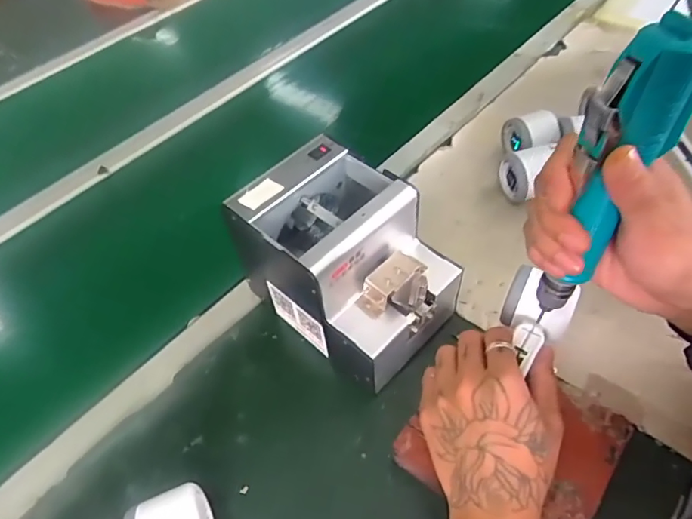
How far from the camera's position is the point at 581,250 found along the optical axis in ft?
0.973

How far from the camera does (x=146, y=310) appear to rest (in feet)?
2.049

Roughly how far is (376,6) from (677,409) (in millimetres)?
891

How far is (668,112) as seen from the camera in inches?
9.63

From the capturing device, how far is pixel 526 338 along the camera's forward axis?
1.345 ft

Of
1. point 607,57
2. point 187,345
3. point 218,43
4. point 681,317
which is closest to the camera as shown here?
point 681,317

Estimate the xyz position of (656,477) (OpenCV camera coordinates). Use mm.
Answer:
(254, 178, 408)

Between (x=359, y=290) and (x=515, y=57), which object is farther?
(x=515, y=57)

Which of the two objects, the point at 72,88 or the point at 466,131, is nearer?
the point at 466,131

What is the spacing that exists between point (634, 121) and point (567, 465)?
0.862 feet

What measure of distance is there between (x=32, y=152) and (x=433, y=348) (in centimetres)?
84.4

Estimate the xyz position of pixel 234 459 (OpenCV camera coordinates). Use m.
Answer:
(-0.099, 0.178, 0.446)

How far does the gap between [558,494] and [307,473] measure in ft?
0.661

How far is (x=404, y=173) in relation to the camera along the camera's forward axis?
2.155 feet

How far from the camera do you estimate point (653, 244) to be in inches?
10.79

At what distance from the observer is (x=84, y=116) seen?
0.972m

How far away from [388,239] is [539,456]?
220mm

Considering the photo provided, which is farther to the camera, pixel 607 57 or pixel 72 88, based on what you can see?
pixel 72 88

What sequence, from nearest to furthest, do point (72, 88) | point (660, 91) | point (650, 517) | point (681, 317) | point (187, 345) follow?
point (660, 91) < point (681, 317) < point (650, 517) < point (187, 345) < point (72, 88)

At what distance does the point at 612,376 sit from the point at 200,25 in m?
1.461

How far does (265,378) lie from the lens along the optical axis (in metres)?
0.483

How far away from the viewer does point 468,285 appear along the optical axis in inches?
21.20

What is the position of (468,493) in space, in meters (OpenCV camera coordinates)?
(0.083, 0.158, 0.337)
